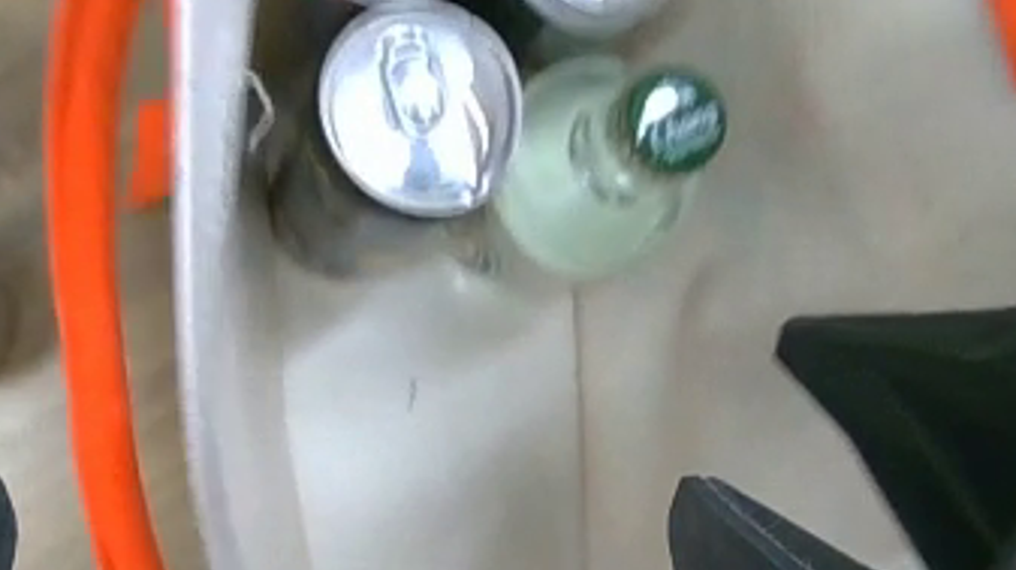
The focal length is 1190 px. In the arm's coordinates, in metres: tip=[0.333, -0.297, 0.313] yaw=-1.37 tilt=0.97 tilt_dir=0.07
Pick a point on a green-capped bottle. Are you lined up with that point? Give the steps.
Green-capped bottle: pixel (607, 161)
Where the gripper would land if lowered vertically: (223, 472)
Offset right in the picture: about 0.091 m
Offset up in the picture: about 0.081 m
Picture right, in the arm's axes = (cos(yaw), sin(yaw)) = (cos(-1.37), sin(-1.37)) = (0.199, -0.980)
Picture up, in the arm's axes = (-sin(yaw), cos(yaw)) = (0.980, 0.199)
Move = offset right * picture right + offset up * picture up = 0.091 * (0.199, -0.980) + 0.081 * (0.980, 0.199) = (0.097, -0.073) m
Target = tip + move = (0.333, -0.297) + (0.097, -0.073) = (0.430, -0.370) m
Length of the move = sqrt(0.097^2 + (-0.073)^2) = 0.121 m
Lined up (within 0.02 m)? 0.121 >= 0.02, so no
